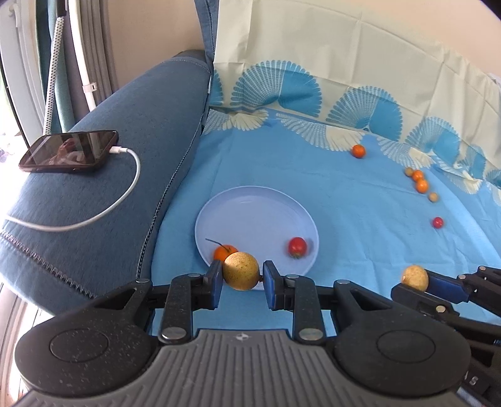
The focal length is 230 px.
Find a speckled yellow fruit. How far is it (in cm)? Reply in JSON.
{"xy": [240, 267], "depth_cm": 13.1}
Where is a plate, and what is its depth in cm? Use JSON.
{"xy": [256, 219], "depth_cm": 40.1}
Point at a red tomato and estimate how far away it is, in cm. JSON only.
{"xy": [298, 246], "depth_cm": 35.5}
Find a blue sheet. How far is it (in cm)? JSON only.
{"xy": [371, 218], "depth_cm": 44.0}
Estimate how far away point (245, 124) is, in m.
0.609
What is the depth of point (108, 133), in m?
0.260
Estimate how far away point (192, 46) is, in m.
0.693
